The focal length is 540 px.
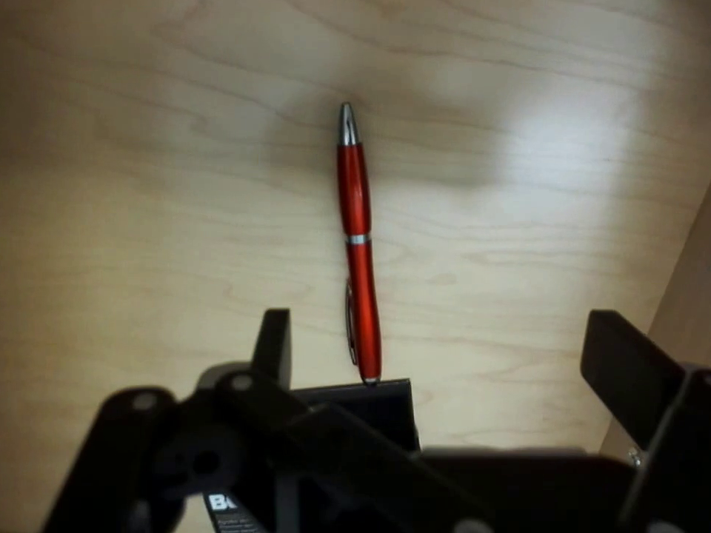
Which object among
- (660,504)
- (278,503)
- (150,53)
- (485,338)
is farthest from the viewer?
(485,338)

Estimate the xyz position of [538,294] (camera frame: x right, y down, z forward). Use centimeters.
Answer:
(8.5, 1.3, 25.7)

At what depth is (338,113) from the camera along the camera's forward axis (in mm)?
220

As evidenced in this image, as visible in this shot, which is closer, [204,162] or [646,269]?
[204,162]

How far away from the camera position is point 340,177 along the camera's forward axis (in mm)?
224

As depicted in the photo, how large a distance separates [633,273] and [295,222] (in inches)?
6.10

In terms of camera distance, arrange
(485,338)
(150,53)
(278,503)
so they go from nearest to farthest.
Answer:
(278,503) < (150,53) < (485,338)

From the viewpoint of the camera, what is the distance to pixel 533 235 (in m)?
0.24

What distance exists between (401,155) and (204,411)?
149 millimetres

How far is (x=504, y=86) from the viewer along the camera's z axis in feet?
0.71

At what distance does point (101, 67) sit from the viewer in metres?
0.21

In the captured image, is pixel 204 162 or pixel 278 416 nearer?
pixel 278 416

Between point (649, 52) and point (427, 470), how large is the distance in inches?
7.86

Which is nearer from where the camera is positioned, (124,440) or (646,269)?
(124,440)

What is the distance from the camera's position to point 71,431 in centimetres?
29.2

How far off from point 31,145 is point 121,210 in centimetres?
4.4

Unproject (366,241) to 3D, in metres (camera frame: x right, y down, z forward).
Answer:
(0.005, -0.011, 0.235)

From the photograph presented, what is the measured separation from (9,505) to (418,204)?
0.30 m

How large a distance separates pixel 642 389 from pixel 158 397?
11.1cm

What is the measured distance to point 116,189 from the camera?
23.3 cm

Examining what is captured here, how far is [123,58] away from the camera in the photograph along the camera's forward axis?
211 mm

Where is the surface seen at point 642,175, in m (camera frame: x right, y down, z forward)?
(0.120, -0.038, 0.233)

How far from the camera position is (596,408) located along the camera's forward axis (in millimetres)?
287
